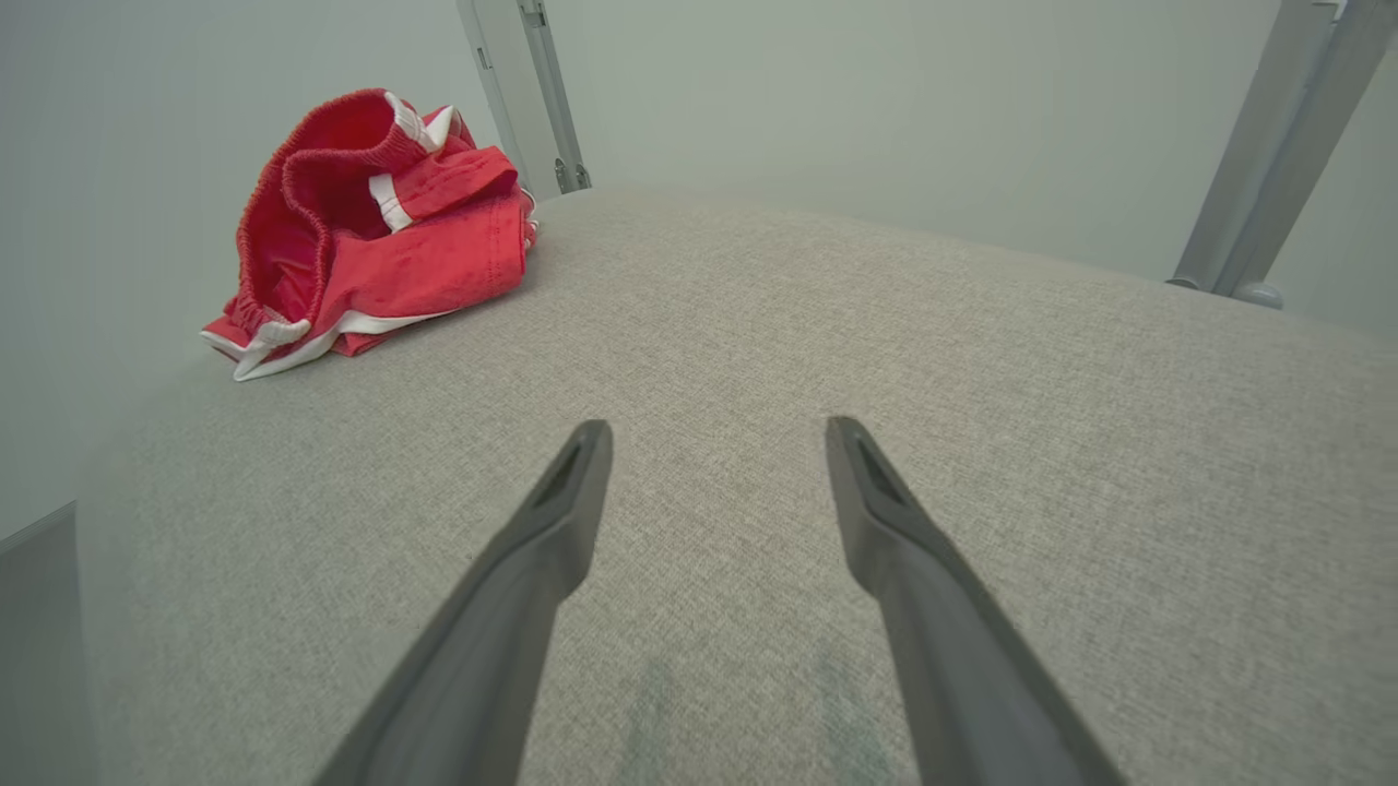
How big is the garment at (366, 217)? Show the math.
Physical span ~ 16.7 cm
Opposite edges: (240, 269), (507, 160)
Apparent span = sqrt((507 - 240)**2 + (269 - 160)**2) = 288 px
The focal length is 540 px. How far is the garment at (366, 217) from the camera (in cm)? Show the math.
Distance from the camera = focal length * physical span / apparent span = 540 * 16.7 / 288 = 31.3 cm
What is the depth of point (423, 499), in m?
0.22
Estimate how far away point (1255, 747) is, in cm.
11.4
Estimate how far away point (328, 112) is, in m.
0.31
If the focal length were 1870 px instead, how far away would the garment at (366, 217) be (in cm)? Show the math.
Distance from the camera = focal length * physical span / apparent span = 1870 * 16.7 / 288 = 108.4 cm
